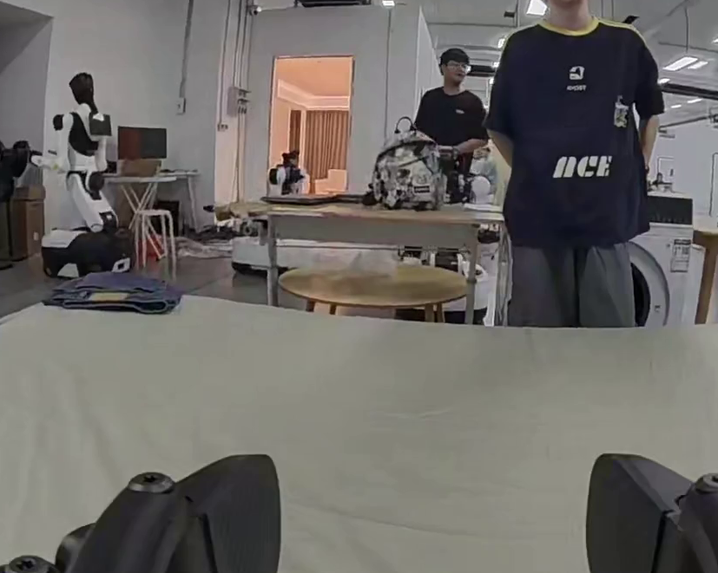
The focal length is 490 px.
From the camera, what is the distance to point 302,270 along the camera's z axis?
209.4 centimetres

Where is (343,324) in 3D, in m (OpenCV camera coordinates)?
(-0.032, 0.076, 0.985)

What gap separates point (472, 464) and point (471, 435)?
6.1 cm

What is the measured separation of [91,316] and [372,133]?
228.37 inches

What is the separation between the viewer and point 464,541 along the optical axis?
0.391 metres

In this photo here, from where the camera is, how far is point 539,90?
1.163 metres

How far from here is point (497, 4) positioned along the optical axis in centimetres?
798.6

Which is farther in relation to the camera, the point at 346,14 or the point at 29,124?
the point at 346,14

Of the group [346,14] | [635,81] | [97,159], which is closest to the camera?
[635,81]

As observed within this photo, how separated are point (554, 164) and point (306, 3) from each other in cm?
604.5

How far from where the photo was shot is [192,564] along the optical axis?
83 millimetres

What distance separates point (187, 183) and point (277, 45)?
2.267 metres

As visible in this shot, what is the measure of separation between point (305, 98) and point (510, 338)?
20.910ft

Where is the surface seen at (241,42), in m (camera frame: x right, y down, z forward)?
(-1.661, -3.236, 6.020)

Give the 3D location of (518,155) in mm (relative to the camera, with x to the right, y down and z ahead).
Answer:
(426, -351, 1243)

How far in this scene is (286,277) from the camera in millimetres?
2002

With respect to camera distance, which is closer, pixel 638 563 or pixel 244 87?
pixel 638 563

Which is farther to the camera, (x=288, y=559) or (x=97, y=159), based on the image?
(x=97, y=159)

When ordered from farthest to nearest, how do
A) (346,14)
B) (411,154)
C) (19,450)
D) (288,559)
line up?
(346,14), (411,154), (19,450), (288,559)

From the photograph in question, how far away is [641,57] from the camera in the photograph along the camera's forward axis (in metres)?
1.090

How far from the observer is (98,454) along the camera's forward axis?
1.550ft

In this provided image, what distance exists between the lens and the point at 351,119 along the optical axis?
6.271 m

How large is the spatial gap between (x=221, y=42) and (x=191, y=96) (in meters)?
0.794
